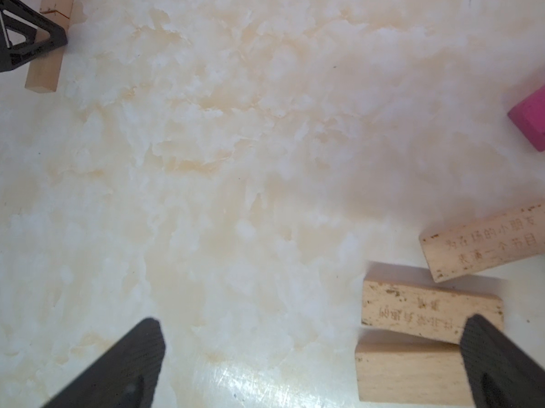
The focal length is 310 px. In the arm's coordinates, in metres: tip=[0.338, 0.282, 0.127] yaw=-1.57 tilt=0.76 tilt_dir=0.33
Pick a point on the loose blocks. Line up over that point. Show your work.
Loose blocks: pixel (494, 238)
Where the gripper would land: (358, 286)
Gap right in the image ≈ 0.079 m
Gap up in the image ≈ 0.029 m
Image right, in the arm's axes = (cos(yaw), sin(yaw)) = (cos(-1.57), sin(-1.57)) = (0.001, -1.000)
Image up, in the arm's axes = (-sin(yaw), cos(yaw)) = (1.000, 0.001)
Move = gap right × image right + gap up × image up = 0.079 × (0.001, -1.000) + 0.029 × (1.000, 0.001) = (0.029, -0.079) m
New position = tip + move = (0.338, 0.282) + (0.029, -0.079) = (0.367, 0.203) m
Distance to move = √(0.029² + (-0.079)²) = 0.084 m
Lined up to begin with (within 0.02 m)? 0.084 ≥ 0.02, so no
